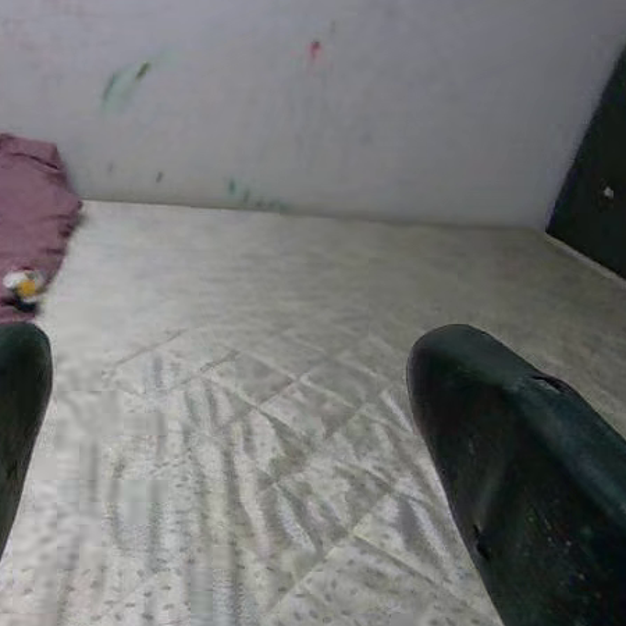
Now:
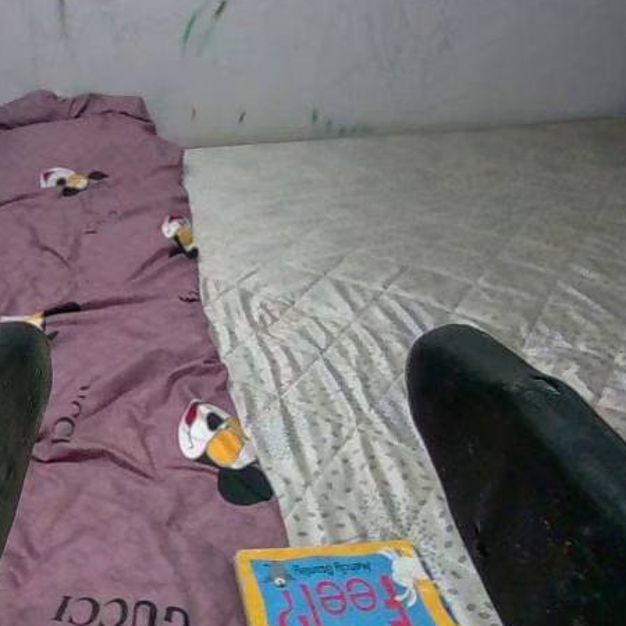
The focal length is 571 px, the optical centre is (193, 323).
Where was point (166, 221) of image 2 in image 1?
[12, 271]
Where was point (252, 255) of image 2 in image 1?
[92, 317]
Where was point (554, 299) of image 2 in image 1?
[367, 409]
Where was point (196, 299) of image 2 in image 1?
hidden
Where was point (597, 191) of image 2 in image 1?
[475, 302]
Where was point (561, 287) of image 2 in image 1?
[381, 397]
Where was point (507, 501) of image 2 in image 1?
on the gripper
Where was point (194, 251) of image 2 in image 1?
[32, 305]
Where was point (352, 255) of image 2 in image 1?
[192, 332]
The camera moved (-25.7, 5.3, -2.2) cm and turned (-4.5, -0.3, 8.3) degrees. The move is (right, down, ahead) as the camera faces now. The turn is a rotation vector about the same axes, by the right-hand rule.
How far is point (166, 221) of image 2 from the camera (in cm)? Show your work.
Match in image 1: (12, 271)
Lens distortion: small
Corrected for the turn = (12, 271) rotated by (4.5, 0.3, -8.3) degrees = (5, 252)
Disparity in x = 5 - 166 = -161 px
Pixels from centre = 5 - 193 = -188 px
Depth = (focal length × move right - pixels from centre × move ahead) / disparity = (571 × (-25.7) - (-188) × (-2.2)) / (-161) = (-14674.7 - 413.6) / (-161) = -15088.3 / (-161) = 93.7 cm
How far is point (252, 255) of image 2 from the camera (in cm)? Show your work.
Match in image 1: (92, 317)
Lens distortion: small
Corrected for the turn = (92, 317) rotated by (4.5, 0.3, -8.3) degrees = (92, 287)
Disparity in x = 92 - 252 = -160 px
Pixels from centre = 92 - 193 = -101 px
Depth = (focal length × move right - pixels from centre × move ahead) / disparity = (571 × (-25.7) - (-101) × (-2.2)) / (-160) = (-14674.7 - 222.2) / (-160) = -14896.9 / (-160) = 93.1 cm
